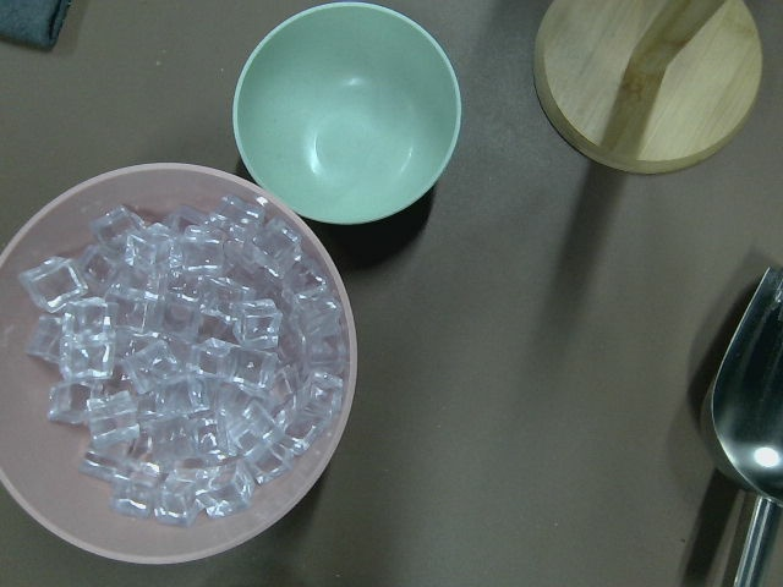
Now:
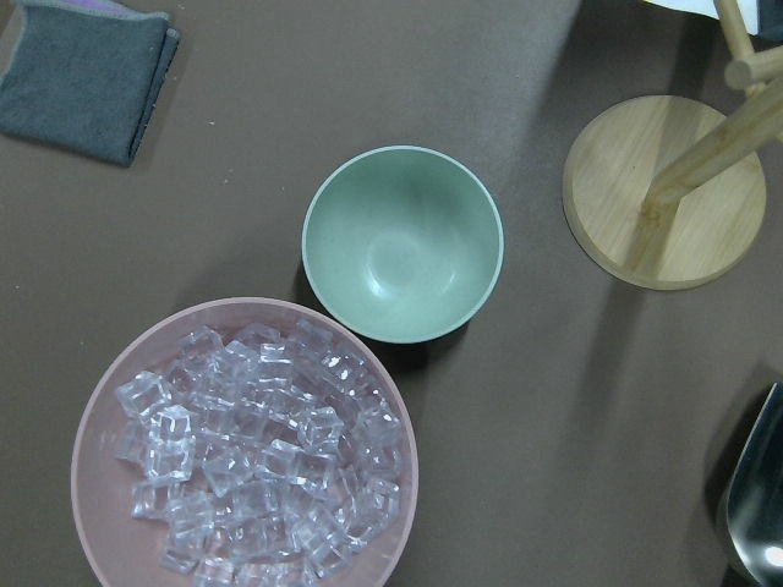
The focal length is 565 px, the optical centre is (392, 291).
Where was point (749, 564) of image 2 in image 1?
[738, 466]
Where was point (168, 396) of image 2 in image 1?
[84, 286]
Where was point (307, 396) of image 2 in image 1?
[245, 289]
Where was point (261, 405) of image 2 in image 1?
[192, 299]
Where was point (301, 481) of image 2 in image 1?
[238, 380]
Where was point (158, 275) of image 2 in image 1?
[85, 169]
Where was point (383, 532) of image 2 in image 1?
[325, 430]
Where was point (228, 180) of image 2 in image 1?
[160, 61]
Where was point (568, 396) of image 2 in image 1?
[539, 292]
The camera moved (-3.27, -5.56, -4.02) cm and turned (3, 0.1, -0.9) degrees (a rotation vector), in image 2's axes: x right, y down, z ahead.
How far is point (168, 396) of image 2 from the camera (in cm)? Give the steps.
Same point in image 1: (84, 286)
Lens distortion: small
With the camera's turn undone = (84, 286) rotated by (-3, -0.1, 0.9) degrees = (82, 311)
Shift in x = 82 − 168 = -86 px
Pixels from centre = 82 − 392 = -310 px
Depth = (focal length × move right − pixels from centre × move ahead) ÷ shift = (565 × (-3.27) − (-310) × (-4.02)) ÷ (-86) = (-1847.55 − 1246.2) ÷ (-86) = -3093.75 ÷ (-86) = 36.0 cm
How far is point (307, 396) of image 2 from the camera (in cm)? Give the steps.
Same point in image 1: (245, 289)
Lens distortion: small
With the camera's turn undone = (245, 289) rotated by (-3, -0.1, 0.9) degrees = (244, 316)
Shift in y = 316 − 396 = -80 px
Pixels from centre = 316 − 291 = 25 px
Depth = (focal length × move down − pixels from centre × move ahead) ÷ shift = (565 × (-5.56) − 25 × (-4.02)) ÷ (-80) = (-3141.4 − (-100.5)) ÷ (-80) = -3040.9 ÷ (-80) = 38.0 cm
